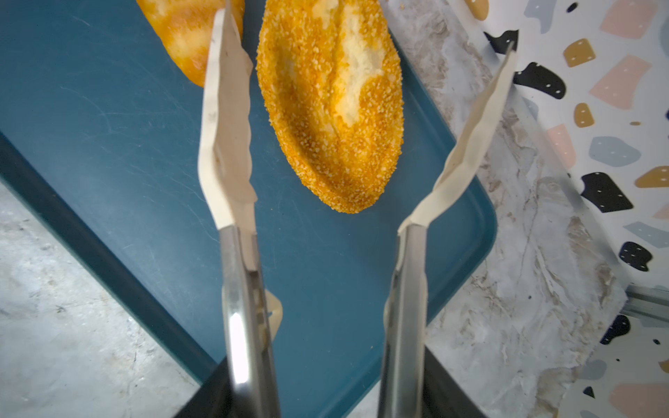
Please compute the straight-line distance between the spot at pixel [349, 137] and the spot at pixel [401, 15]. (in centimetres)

15.2 cm

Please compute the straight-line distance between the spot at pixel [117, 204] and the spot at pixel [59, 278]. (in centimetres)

5.9 cm

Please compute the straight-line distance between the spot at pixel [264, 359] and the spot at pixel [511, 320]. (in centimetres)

28.6 cm

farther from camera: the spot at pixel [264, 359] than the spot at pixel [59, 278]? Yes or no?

no

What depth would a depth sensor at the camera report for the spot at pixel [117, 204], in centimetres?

That's 15.7 cm.

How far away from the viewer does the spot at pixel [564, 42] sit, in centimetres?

About 21.7 cm from the camera.

